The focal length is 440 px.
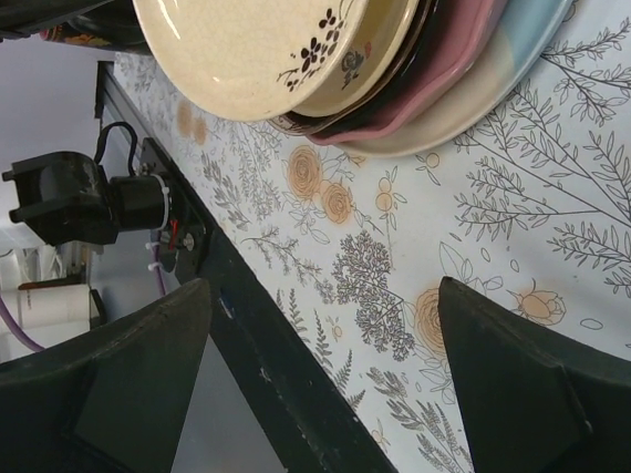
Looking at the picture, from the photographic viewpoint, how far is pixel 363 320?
0.941 ft

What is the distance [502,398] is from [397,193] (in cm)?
17.0

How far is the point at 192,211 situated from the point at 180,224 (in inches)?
1.38

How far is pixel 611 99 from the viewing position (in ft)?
0.539

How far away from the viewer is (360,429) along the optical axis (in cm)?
30.1

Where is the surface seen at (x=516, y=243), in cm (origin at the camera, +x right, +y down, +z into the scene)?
(9.4, 0.3, 20.1)

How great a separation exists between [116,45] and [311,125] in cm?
34.2

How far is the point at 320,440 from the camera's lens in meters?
0.338

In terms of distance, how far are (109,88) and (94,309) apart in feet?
1.392

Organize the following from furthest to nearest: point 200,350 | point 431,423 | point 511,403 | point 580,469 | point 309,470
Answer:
point 309,470
point 431,423
point 200,350
point 511,403
point 580,469

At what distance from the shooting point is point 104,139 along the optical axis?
493mm

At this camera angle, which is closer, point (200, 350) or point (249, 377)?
point (200, 350)

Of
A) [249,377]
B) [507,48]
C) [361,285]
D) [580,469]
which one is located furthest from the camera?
[249,377]

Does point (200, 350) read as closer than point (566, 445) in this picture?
No

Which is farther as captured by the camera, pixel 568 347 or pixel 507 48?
pixel 507 48

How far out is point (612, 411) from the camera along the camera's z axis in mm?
56

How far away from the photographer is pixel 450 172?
224mm

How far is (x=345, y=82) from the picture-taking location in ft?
0.695

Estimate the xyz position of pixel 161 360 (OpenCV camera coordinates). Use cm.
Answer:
(-3.7, 3.0, 10.6)

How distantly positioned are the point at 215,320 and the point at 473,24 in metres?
0.380

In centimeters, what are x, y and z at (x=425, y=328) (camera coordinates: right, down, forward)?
(6.3, 5.2, 24.7)

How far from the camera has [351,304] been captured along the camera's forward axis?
294 mm

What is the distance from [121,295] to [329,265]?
1.809ft
